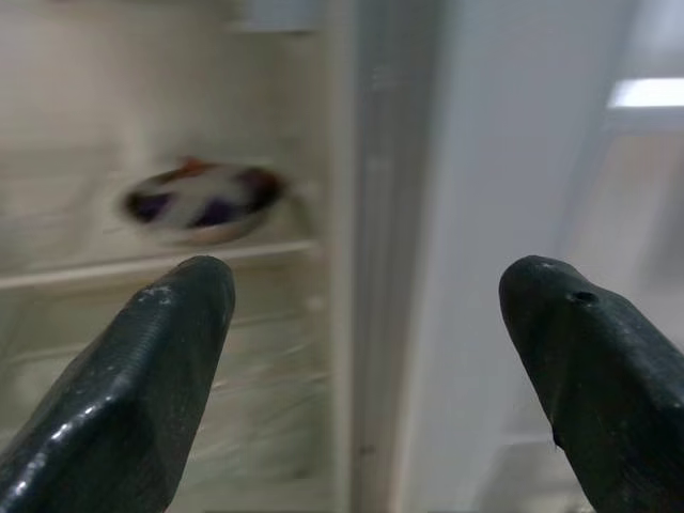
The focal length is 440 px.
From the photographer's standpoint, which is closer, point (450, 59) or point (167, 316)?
point (167, 316)

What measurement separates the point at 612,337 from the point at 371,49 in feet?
0.638

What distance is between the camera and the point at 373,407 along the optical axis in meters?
0.387

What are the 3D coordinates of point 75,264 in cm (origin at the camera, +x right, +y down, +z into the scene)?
(-25.0, 0.7, 40.1)

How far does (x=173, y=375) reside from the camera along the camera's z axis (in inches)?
2.65

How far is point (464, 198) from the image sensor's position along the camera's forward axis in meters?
0.205

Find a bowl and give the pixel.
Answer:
(204, 202)

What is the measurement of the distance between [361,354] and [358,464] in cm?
15.9

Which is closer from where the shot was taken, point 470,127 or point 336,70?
point 470,127

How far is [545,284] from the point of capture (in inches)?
3.33

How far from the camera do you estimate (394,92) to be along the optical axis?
231 mm

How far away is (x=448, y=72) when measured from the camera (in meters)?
0.178

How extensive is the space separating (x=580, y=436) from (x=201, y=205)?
40.9 centimetres

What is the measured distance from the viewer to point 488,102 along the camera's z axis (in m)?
0.175

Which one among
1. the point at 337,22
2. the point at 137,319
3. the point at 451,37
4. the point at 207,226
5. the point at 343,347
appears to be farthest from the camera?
the point at 207,226

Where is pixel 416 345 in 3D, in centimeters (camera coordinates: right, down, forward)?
(4.5, 5.6, 27.8)

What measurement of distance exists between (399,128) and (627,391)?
195mm

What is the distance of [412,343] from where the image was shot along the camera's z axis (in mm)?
286
